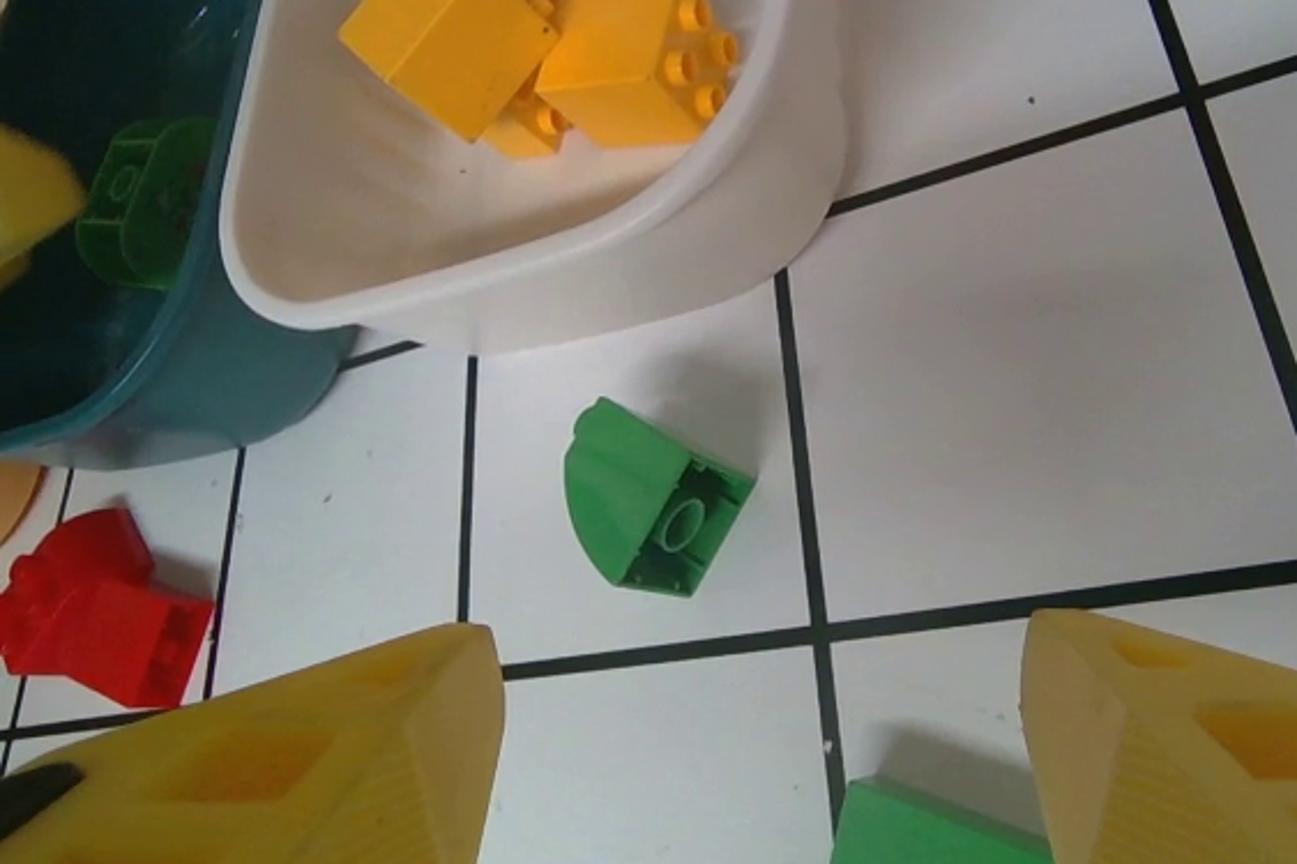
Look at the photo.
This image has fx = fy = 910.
the curved green lego located at (653, 496) physical width = 0.04 m
depth at the white tub located at (784, 47) = 0.17 m
the curved green lego located at (653, 496) → the white tub located at (784, 47) length = 0.09 m
